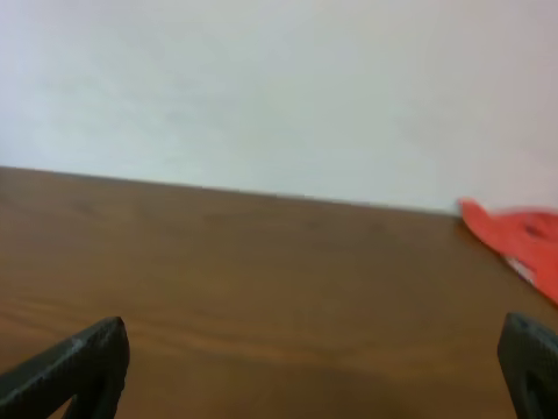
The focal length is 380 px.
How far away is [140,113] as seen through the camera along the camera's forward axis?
598 mm

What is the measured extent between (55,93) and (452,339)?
0.65 m

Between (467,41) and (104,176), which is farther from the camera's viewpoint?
(104,176)

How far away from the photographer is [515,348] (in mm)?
83

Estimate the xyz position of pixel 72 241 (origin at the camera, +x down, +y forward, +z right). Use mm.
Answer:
(38, 475, -247)

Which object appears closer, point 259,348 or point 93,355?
point 93,355

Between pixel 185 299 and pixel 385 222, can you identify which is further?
pixel 385 222

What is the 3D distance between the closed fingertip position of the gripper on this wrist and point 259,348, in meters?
0.26

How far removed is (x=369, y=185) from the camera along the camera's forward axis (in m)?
0.60

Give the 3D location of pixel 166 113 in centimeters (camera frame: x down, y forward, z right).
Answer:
(-14.7, 59.3, -17.0)

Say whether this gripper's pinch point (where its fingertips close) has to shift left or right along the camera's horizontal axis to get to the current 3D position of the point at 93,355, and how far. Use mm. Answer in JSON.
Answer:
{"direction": "left", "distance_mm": 48}

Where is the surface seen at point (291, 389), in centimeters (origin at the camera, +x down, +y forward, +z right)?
(14.4, 30.3, 1.0)

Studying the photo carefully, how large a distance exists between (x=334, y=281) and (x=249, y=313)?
11.0 cm

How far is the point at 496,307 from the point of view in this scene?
0.40m

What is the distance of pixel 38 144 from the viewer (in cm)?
64.5

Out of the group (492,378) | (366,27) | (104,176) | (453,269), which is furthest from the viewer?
(104,176)

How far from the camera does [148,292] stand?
0.40 metres

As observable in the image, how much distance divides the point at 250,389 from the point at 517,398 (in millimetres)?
253

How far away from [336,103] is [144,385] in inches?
16.91

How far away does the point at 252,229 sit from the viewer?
20.76 inches

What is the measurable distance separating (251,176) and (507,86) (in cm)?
40.4

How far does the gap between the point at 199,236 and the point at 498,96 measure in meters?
0.46

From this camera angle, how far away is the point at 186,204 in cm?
58.4

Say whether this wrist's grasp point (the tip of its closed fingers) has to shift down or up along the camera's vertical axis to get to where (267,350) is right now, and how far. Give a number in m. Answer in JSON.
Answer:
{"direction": "down", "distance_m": 0.091}

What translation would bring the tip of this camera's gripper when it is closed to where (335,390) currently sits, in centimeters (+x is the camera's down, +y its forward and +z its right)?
(11.2, 20.8, 3.8)

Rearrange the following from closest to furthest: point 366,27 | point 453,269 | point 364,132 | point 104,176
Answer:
1. point 453,269
2. point 366,27
3. point 364,132
4. point 104,176

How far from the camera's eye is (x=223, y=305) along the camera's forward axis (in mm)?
387
